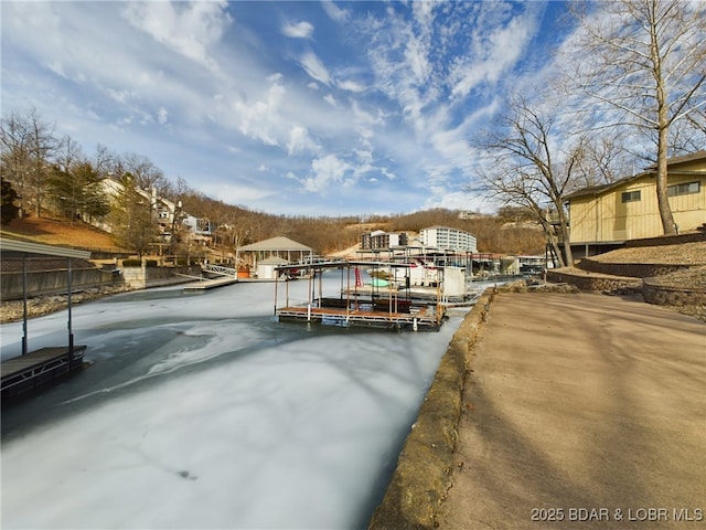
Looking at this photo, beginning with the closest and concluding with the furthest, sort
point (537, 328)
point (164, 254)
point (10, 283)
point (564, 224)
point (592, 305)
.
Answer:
1. point (537, 328)
2. point (592, 305)
3. point (10, 283)
4. point (564, 224)
5. point (164, 254)

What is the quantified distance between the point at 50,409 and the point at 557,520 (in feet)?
22.7

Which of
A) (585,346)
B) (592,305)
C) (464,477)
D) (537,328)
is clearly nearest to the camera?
(464,477)

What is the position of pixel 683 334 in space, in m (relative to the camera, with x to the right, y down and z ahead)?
(5.67, 1.18, 5.14)

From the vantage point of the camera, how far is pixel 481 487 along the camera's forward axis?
198cm

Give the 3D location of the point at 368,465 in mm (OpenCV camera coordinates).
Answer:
(172, 2149, 3213)

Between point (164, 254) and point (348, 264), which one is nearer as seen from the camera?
point (348, 264)

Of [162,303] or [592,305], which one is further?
[162,303]

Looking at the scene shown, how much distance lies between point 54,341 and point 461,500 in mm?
11272

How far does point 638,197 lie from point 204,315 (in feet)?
79.2

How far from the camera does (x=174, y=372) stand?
6.28 meters

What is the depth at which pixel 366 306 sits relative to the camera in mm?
14055

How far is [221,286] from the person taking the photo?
2275 cm

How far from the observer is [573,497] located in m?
1.90

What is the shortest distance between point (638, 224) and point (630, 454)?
21.3 meters

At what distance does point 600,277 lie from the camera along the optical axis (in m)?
12.0

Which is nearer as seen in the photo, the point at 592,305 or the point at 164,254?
the point at 592,305

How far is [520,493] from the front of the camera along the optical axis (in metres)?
1.93

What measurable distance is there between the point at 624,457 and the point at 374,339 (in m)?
6.75

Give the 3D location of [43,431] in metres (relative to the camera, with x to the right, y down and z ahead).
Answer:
(-4.41, 2.37, 4.27)

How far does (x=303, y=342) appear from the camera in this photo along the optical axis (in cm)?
845

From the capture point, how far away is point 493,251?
6569 centimetres

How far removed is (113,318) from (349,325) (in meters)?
9.47
